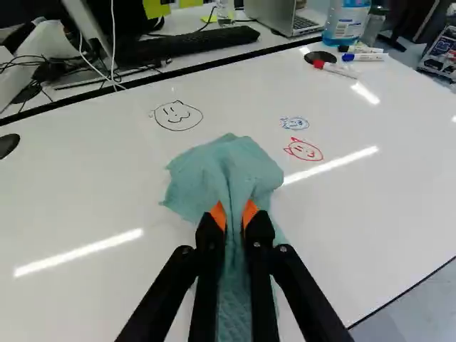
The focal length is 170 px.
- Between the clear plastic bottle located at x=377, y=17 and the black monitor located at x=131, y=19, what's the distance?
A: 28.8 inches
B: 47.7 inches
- A
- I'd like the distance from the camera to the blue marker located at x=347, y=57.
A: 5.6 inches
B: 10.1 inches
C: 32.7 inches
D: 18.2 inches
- D
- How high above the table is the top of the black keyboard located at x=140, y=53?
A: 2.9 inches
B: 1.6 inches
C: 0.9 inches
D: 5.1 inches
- B
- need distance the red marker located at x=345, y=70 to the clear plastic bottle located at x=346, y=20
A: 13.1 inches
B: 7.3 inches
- B
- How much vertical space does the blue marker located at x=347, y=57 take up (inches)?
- 0.6 inches
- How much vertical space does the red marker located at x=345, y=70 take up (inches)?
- 0.6 inches
